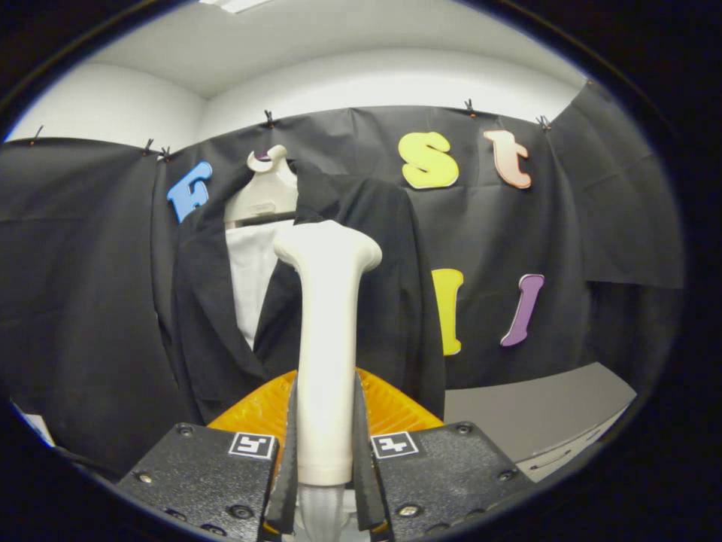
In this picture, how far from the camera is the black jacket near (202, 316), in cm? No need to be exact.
The camera is 30 cm from the black jacket near (202, 316).
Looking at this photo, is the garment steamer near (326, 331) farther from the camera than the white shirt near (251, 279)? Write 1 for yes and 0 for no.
0
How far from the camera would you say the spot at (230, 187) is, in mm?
Depth: 329 mm.
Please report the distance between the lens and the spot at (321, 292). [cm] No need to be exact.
14 cm from the camera.
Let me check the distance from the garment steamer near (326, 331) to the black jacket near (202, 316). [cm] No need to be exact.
Best guess: 28 cm.
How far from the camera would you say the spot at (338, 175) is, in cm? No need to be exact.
The spot at (338, 175) sits about 33 cm away.
